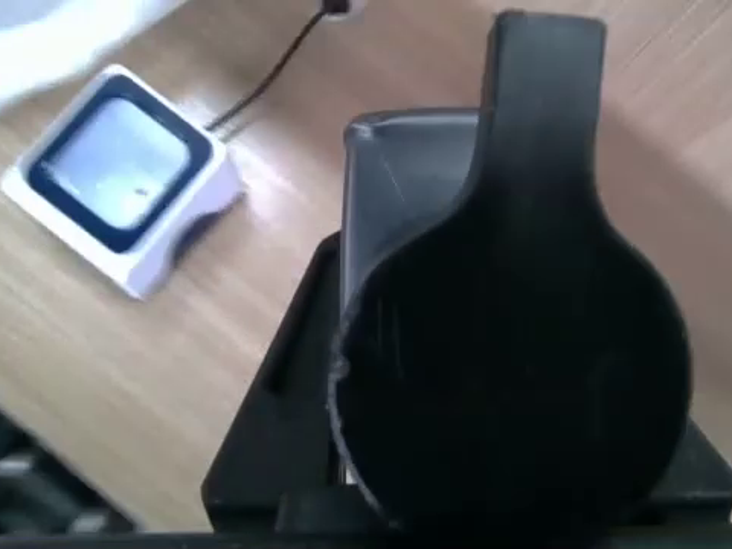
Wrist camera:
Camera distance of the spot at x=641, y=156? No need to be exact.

~0.41 m

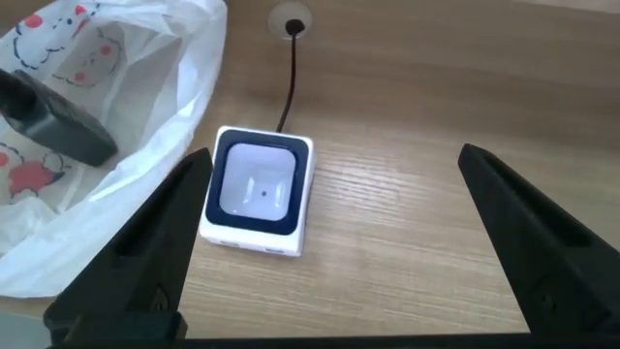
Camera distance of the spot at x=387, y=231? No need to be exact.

~0.33 m

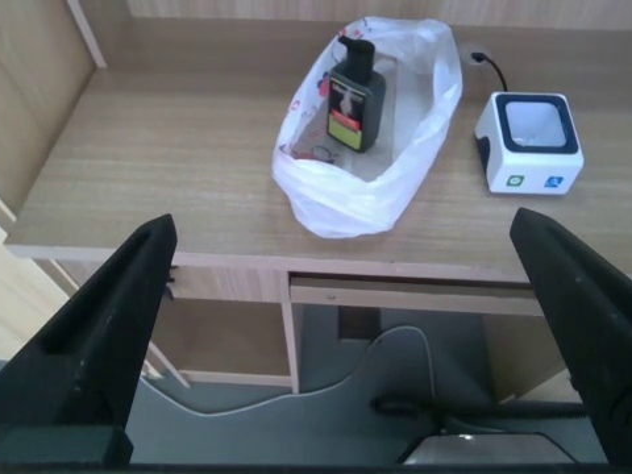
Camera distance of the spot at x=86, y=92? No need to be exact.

~0.63 m

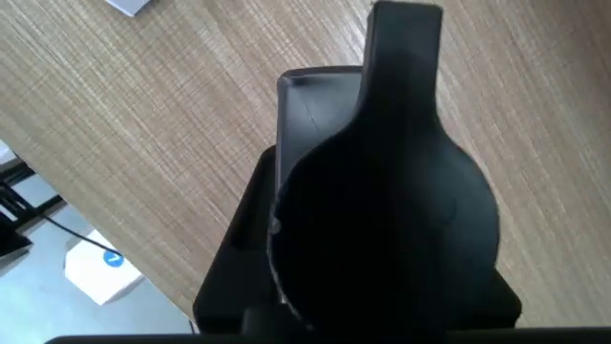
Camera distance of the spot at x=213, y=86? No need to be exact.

~0.16 m

